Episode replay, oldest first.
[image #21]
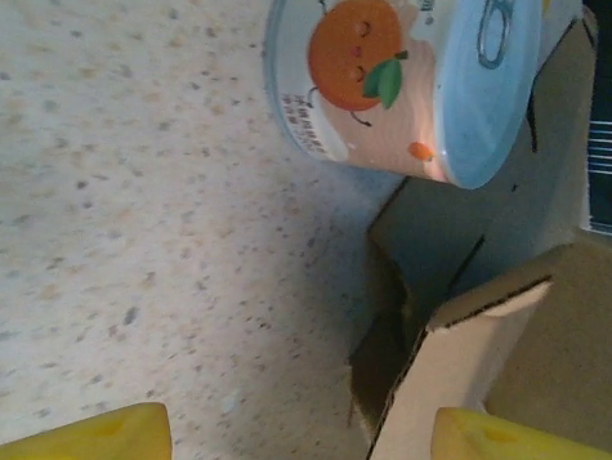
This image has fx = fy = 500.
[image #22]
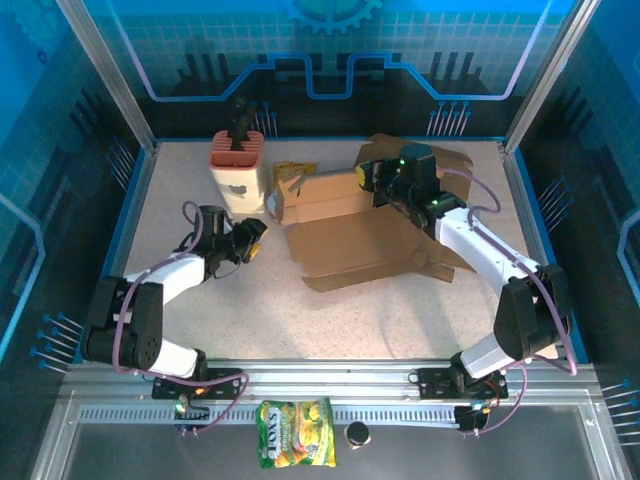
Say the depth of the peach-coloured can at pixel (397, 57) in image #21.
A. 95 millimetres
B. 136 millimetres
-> B. 136 millimetres
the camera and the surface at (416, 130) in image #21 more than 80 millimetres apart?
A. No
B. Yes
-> B. Yes
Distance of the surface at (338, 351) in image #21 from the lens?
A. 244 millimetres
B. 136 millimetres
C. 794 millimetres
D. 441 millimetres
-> A. 244 millimetres
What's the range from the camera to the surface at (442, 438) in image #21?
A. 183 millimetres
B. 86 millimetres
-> B. 86 millimetres
